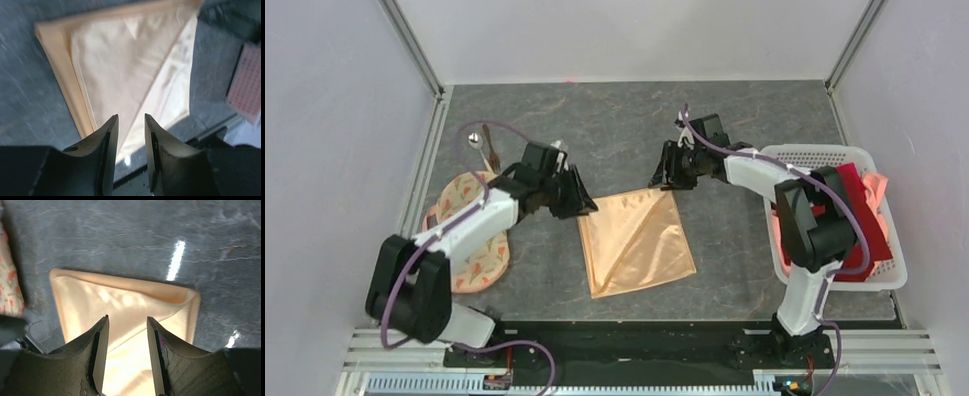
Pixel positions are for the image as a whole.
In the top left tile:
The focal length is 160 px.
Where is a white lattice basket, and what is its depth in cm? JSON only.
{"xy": [244, 87], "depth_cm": 42.7}
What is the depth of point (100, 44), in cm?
19.4
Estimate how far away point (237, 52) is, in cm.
40.8
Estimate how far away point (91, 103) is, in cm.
22.0
